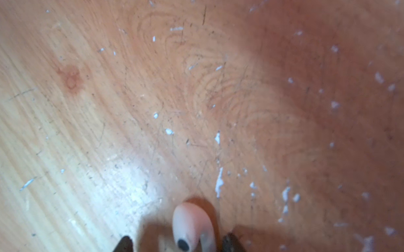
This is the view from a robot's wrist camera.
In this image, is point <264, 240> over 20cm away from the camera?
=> No
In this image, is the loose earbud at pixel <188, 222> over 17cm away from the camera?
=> No
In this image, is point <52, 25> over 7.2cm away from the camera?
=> Yes
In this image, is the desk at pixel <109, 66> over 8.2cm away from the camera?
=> Yes
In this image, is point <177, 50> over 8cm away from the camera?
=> Yes
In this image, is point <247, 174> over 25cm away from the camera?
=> No
